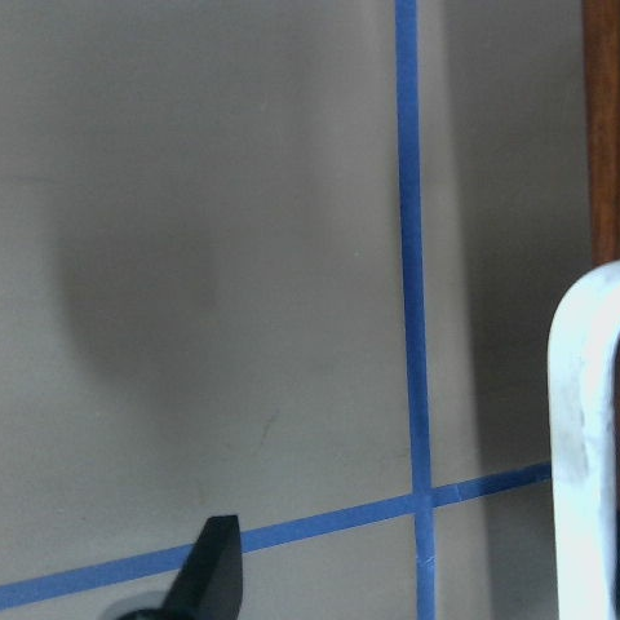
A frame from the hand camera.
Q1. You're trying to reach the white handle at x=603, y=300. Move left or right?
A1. Right

